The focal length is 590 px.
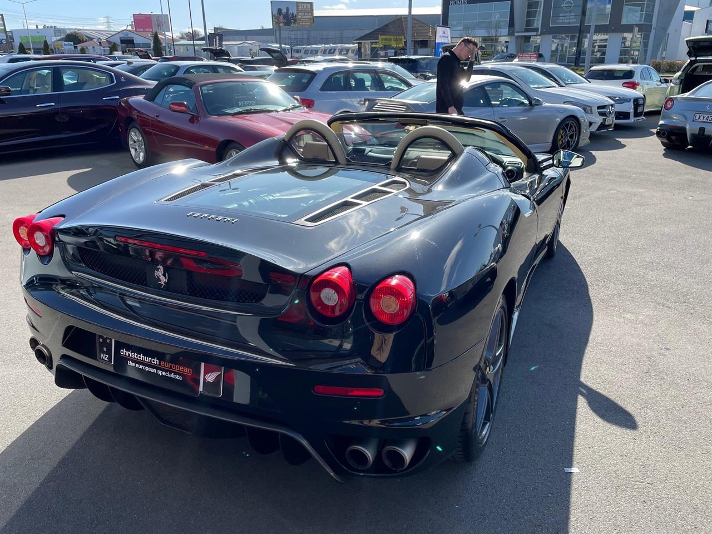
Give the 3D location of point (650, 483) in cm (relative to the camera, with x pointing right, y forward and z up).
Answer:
(120, 243, -89)

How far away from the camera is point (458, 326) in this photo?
207cm

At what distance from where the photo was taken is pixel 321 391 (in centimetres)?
192

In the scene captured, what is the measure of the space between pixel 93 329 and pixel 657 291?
396cm

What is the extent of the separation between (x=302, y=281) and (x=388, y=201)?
2.54 ft

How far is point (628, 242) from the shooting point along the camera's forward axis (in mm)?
5625

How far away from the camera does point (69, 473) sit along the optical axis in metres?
2.44

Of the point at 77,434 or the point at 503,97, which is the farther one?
the point at 503,97

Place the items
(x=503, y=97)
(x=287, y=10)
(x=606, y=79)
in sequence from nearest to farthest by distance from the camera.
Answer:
(x=503, y=97)
(x=606, y=79)
(x=287, y=10)

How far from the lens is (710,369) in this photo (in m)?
3.38

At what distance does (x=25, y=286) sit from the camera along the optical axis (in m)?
2.51

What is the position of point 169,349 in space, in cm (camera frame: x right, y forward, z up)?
(-64, 205, -28)

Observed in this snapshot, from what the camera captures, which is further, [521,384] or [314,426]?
[521,384]

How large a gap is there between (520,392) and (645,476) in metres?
0.76

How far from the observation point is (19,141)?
8977mm

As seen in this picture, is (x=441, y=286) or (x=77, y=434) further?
(x=77, y=434)

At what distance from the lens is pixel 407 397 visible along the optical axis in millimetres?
1949

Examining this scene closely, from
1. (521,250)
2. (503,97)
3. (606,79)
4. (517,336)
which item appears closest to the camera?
(521,250)

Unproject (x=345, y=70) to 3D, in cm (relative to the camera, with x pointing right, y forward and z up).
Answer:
(-20, 1090, 359)

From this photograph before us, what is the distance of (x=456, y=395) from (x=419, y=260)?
1.67 feet

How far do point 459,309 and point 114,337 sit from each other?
1248mm

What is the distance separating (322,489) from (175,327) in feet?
2.96

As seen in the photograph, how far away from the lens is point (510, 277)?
2719mm
